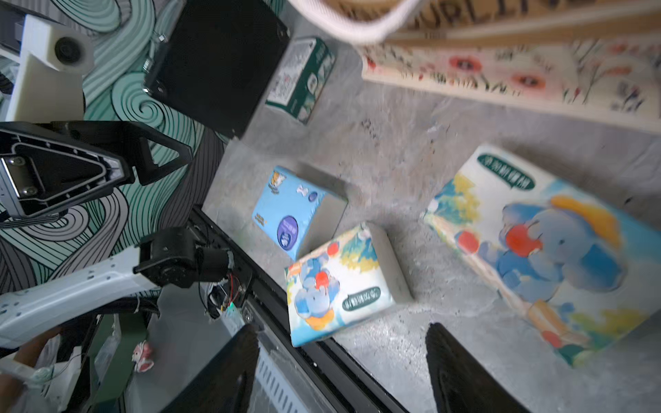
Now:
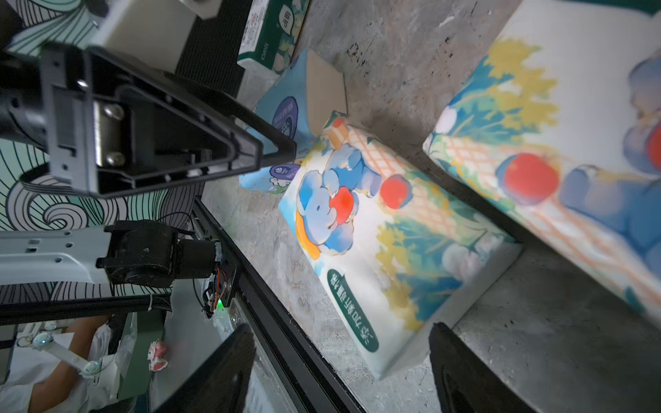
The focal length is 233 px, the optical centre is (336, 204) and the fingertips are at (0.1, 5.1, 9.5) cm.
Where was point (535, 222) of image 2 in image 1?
[469, 262]
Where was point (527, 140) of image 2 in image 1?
[467, 226]
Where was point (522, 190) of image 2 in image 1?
[465, 247]
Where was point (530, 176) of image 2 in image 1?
[468, 241]
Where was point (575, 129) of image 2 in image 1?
[485, 225]
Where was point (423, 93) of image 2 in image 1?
[415, 171]
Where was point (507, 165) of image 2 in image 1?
[459, 234]
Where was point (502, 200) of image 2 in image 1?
[457, 250]
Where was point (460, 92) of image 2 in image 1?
[440, 193]
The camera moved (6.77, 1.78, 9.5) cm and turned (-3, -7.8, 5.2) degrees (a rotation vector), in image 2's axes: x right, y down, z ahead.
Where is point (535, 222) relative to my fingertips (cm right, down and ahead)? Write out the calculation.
Same point in image 1: (469, 262)
Lens distortion: small
With the camera's turn undone = (469, 262) rotated by (3, 7.8, -5.2) degrees = (518, 239)
Parallax in x = 518 - 535 = -17 px
Pixels from centre = 518 - 336 = 182 px
Depth = (focal length * move right - pixels from centre * move ahead) / parallax = (233 * 6.77 - 182 * 9.5) / (-17) = (1577.41 - 1729) / (-17) = -151.59 / (-17) = 8.9 cm
Right of the camera = (x - centre x) * depth / focal length = (535 - 336) * 8.9 / 233 = 7.6 cm
Down from the camera = (y - centre y) * depth / focal length = (222 - 204) * 8.9 / 233 = 0.7 cm
Offset = (right, down, depth) - fingertips = (7.6, 0.7, 8.9) - (0.1, 5.1, 9.5) = (7.5, -4.4, -0.6) cm
Between the fingers? no
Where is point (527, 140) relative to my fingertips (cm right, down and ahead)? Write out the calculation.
Same point in image 1: (467, 226)
Lens distortion: small, but non-square pixels can throw off triangulation
Estimated depth ~ 8.7 cm
Right of the camera ~ 7.2 cm
Down from the camera ~ -2.2 cm
Offset = (right, down, depth) - fingertips = (7.2, -2.2, 8.7) - (0.1, 5.1, 9.5) = (7.1, -7.3, -0.8) cm
Between the fingers? no
